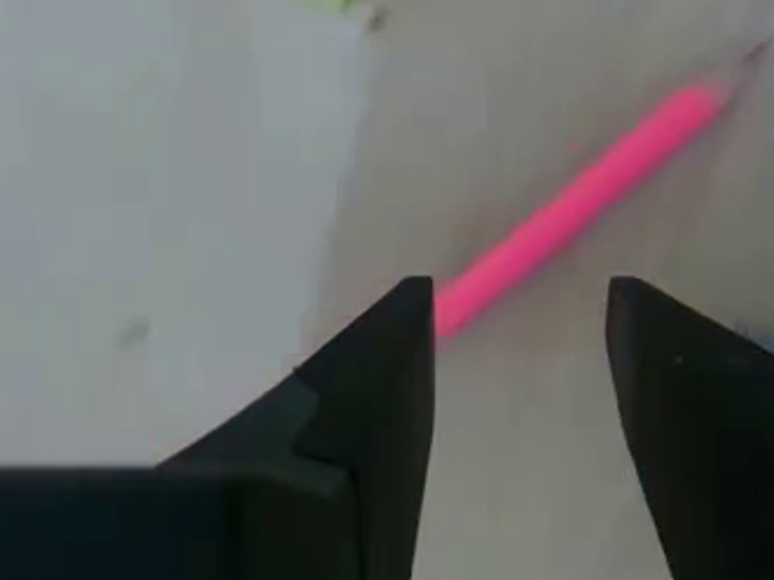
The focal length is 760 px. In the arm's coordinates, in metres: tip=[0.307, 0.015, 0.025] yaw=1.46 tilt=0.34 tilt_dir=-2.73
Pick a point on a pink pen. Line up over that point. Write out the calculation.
Pink pen: at (602, 188)
Where the gripper would land: (540, 273)
Offset right in the picture ≈ 0.011 m
Offset up in the picture ≈ 0.016 m
Picture right, in the arm's axes = (cos(yaw), sin(yaw)) = (cos(1.46), sin(1.46)) = (0.111, 0.994)
Picture up, in the arm's axes = (-sin(yaw), cos(yaw)) = (-0.994, 0.111)
Move = offset right · picture right + offset up · picture up = 0.011 · (0.111, 0.994) + 0.016 · (-0.994, 0.111) = (-0.015, 0.013) m
New position = tip + move = (0.307, 0.015) + (-0.015, 0.013) = (0.292, 0.028) m
Length of the move = √((-0.015)² + 0.013²) = 0.01985 m
Lined up to begin with (within 0.02 m)? 0.01985 < 0.02, so yes
